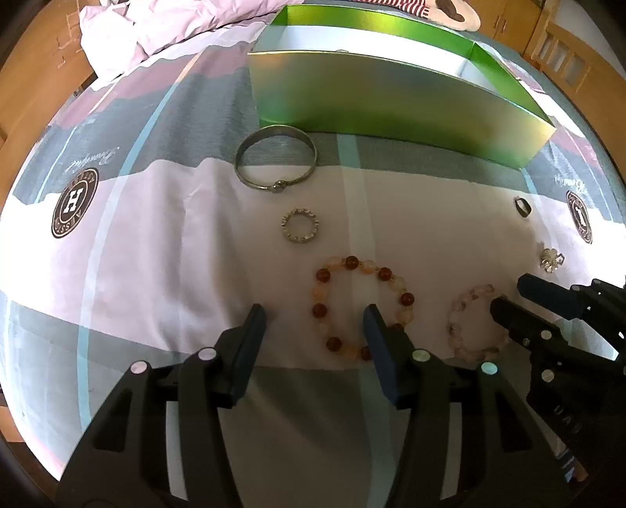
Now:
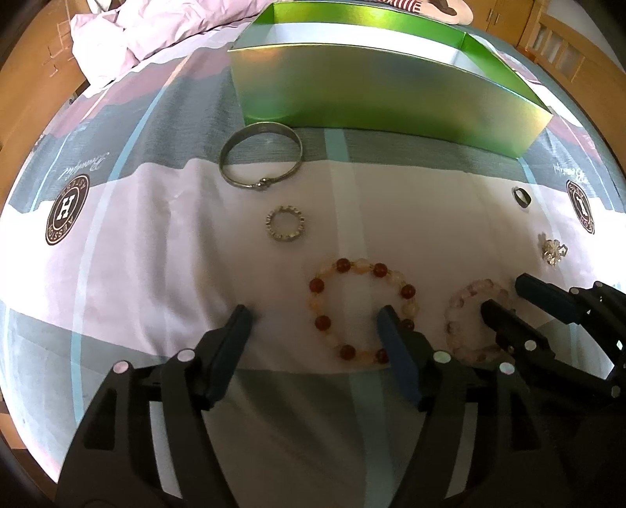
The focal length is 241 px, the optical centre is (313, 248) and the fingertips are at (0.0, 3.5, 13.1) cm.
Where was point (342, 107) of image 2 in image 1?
[354, 114]
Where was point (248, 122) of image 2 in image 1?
[263, 125]
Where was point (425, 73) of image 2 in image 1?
[431, 84]
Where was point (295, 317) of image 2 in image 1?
[309, 317]
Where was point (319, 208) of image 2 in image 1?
[332, 212]
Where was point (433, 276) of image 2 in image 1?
[436, 279]
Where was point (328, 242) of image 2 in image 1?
[340, 245]
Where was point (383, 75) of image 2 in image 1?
[392, 85]
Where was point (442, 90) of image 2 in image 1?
[448, 101]
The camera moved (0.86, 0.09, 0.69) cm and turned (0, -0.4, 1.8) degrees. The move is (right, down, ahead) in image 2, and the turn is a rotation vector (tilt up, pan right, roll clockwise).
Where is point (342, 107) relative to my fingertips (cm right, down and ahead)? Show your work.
Match in image 1: (354, 114)
Lens distortion: too large to triangulate
Estimated depth ≈ 15.3 cm
Right of the camera ≈ 2.1 cm
Down from the camera ≈ -10.3 cm
Offset = (right, down, depth) - fingertips = (2.1, -10.3, 15.3) - (0.0, 3.5, 13.1) = (2.1, -13.8, 2.2) cm
Would closing now pinch that exact spot? no
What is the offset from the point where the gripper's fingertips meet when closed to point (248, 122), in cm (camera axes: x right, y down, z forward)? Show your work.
Match in image 1: (263, 125)
Lens distortion: too large to triangulate
Estimated depth ≈ 16.4 cm
Right of the camera ≈ -5.1 cm
Down from the camera ≈ -9.8 cm
Offset = (right, down, depth) - fingertips = (-5.1, -9.8, 16.4) - (0.0, 3.5, 13.1) = (-5.1, -13.3, 3.3) cm
Would closing now pinch that exact spot? no
